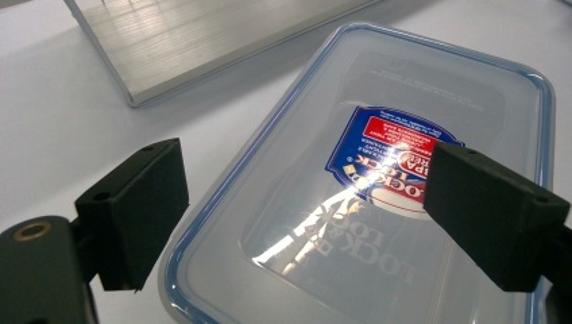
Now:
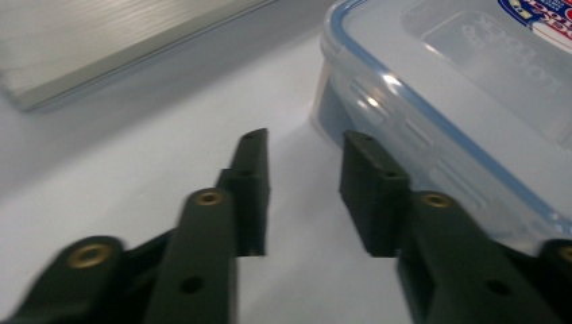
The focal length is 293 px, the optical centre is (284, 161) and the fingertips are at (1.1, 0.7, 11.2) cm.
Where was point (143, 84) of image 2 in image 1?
[211, 89]
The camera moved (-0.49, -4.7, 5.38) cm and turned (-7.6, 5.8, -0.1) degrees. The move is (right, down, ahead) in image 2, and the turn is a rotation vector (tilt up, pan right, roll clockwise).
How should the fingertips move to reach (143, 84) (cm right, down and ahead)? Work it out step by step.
Match in image 1: (211, 89)
Lens distortion: small
Corrected for the turn = (211, 89) rotated by (7.6, -5.8, 0.1) degrees = (175, 43)
Shift in y = 43 - 84 = -41 px
Pixels from centre = 43 - 161 = -118 px
Depth = (focal length * move down - pixels from centre * move ahead) / shift = (293 * (-4.7) - (-118) * 5.38) / (-41) = (-1377.1 - (-634.84)) / (-41) = -742.26 / (-41) = 18.1 cm
Right of the camera = (x - centre x) * depth / focal length = (143 - 284) * 18.1 / 293 = -8.7 cm
Down from the camera = (y - centre y) * depth / focal length = (84 - 161) * 18.1 / 293 = -4.8 cm
From the fingertips = (right, down, depth) - fingertips = (-8.7, -4.8, 18.1) - (1.1, 0.7, 11.2) = (-9.8, -5.5, 6.9) cm
Between the fingers? no
